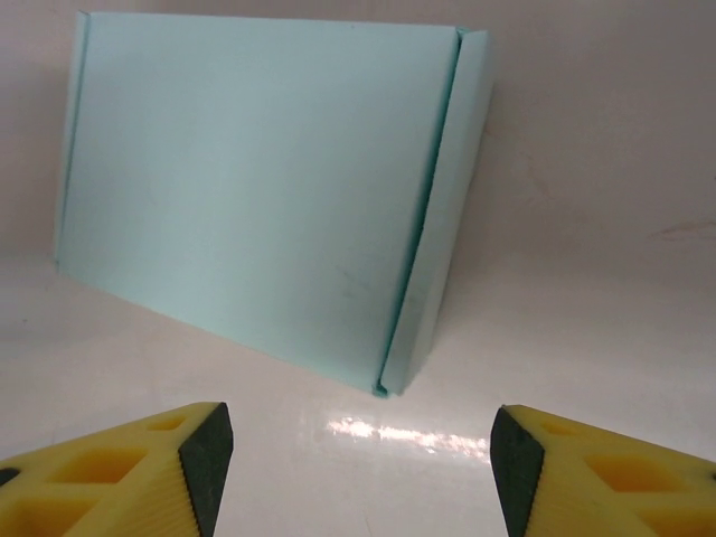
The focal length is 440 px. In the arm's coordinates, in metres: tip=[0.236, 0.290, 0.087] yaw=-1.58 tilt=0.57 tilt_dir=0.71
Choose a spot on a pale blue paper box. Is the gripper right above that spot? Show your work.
Pale blue paper box: pixel (270, 172)
Where the gripper would land: (406, 383)
Gap right in the picture ≈ -0.043 m
Gap up in the picture ≈ 0.061 m
Picture right, in the arm's axes = (cos(yaw), sin(yaw)) = (cos(-1.58), sin(-1.58)) = (-0.009, -1.000)
Picture up, in the arm's axes = (-sin(yaw), cos(yaw)) = (1.000, -0.009)
Move = gap right × picture right + gap up × picture up = -0.043 × (-0.009, -1.000) + 0.061 × (1.000, -0.009) = (0.061, 0.042) m
New position = tip + move = (0.236, 0.290) + (0.061, 0.042) = (0.297, 0.332) m
Distance to move = √(0.061² + 0.042²) = 0.074 m
Lined up (within 0.02 m)? 0.074 ≥ 0.02, so no
